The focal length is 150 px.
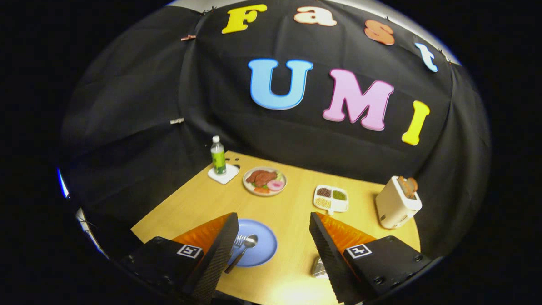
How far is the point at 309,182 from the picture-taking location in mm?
707

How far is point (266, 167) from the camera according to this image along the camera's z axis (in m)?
0.768

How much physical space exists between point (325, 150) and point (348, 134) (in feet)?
0.511

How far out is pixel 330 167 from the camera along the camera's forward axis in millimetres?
795

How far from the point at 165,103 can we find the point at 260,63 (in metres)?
0.628

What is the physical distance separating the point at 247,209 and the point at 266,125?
50.3 centimetres

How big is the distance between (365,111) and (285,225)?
26.46 inches

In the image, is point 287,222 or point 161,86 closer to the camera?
point 287,222

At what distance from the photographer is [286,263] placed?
0.311m

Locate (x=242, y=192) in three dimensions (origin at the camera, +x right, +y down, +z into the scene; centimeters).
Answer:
(-12.6, 19.6, 62.0)

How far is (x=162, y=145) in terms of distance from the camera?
0.780 metres

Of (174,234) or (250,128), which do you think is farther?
(250,128)

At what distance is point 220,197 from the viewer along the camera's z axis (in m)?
0.572

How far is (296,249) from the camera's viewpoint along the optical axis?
363mm

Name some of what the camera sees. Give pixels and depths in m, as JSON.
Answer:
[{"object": "counter", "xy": [291, 214], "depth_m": 0.512}, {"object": "plate", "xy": [262, 248], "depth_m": 0.357}]

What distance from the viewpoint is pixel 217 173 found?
0.699m

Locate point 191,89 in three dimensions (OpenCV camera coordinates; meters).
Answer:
(-0.532, -0.481, 0.807)

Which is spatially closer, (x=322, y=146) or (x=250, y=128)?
(x=322, y=146)
